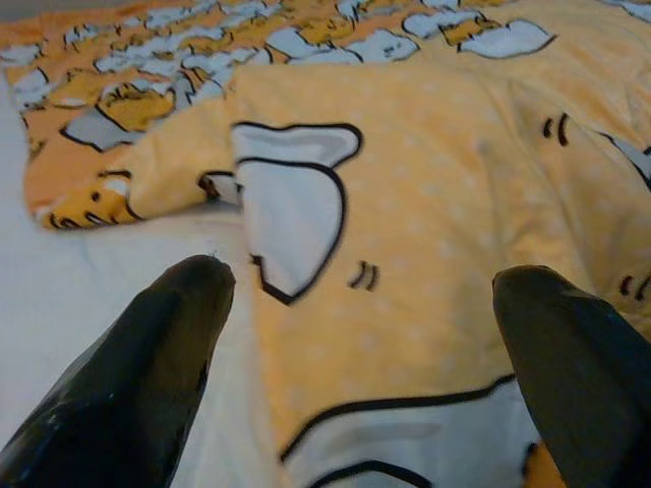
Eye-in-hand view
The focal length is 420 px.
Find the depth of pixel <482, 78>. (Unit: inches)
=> 12.9 inches
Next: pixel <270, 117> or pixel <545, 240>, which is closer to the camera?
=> pixel <545, 240>
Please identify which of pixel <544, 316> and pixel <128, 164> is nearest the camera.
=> pixel <544, 316>
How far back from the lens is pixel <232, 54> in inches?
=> 25.8 inches
